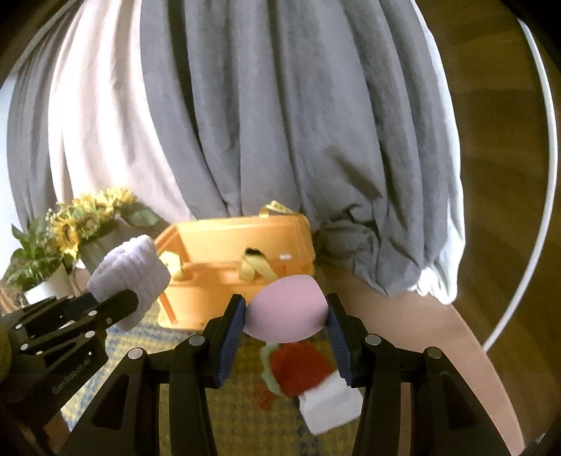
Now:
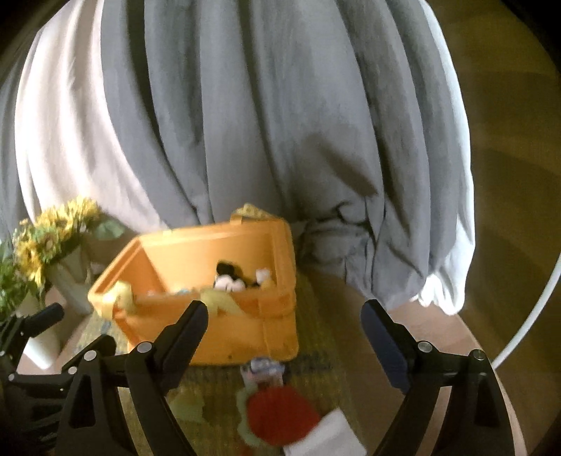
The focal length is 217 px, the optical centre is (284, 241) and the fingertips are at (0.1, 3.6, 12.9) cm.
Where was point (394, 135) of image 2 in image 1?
[394, 147]
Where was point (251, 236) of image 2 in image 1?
[276, 227]
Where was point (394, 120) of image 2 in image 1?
[394, 136]
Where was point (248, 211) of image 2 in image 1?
[275, 206]
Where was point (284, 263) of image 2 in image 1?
[303, 251]
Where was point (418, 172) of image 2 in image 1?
[412, 177]
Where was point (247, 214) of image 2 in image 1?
[274, 208]
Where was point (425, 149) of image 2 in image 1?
[418, 159]
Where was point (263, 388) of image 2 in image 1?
[283, 345]
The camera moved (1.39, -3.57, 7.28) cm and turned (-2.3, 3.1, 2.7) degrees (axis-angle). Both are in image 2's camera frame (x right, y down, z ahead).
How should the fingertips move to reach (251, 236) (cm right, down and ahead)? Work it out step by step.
Match in image 1: (276, 227)
Lens distortion: small
Without the rotation = (276, 227) rotated by (2.3, -3.1, -2.7) degrees = (263, 219)
Shift in y = 219 − 236 = -17 px
Pixels from centre = 219 − 241 = -22 px
Depth = (focal length × move down − pixels from centre × move ahead) ÷ shift = (217 × (-3.57) − (-22) × 7.28) ÷ (-17) = (-774.69 − (-160.16)) ÷ (-17) = -614.53 ÷ (-17) = 36.1 cm
Right of the camera = (x − centre x) × depth ÷ focal length = (251 − 284) × 36.1 ÷ 217 = -5.5 cm
Down from the camera = (y − centre y) × depth ÷ focal length = (236 − 241) × 36.1 ÷ 217 = -0.8 cm
From the fingertips = (right, down, depth) − fingertips = (-5.5, -0.8, 36.1) − (0.1, 3.6, 12.9) = (-5.6, -4.4, 23.2) cm
Between the fingers? no
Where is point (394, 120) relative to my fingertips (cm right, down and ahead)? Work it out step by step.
Match in image 1: (394, 136)
Lens distortion: large, but it mostly cancels out here
Without the rotation = (394, 136) rotated by (2.3, -3.1, -2.7) degrees = (377, 123)
Shift in x = 377 − 394 = -17 px
Pixels from centre = 377 − 284 = 93 px
Depth = (focal length × move right − pixels from centre × move ahead) ÷ shift = (217 × 1.39 − 93 × 7.28) ÷ (-17) = (301.63 − 677.04) ÷ (-17) = -375.41 ÷ (-17) = 22.1 cm
Right of the camera ≈ 14.2 cm
Down from the camera ≈ -15.5 cm
From the fingertips = (right, down, depth) − fingertips = (14.2, -15.5, 22.1) − (0.1, 3.6, 12.9) = (14.1, -19.1, 9.2) cm
Between the fingers? no
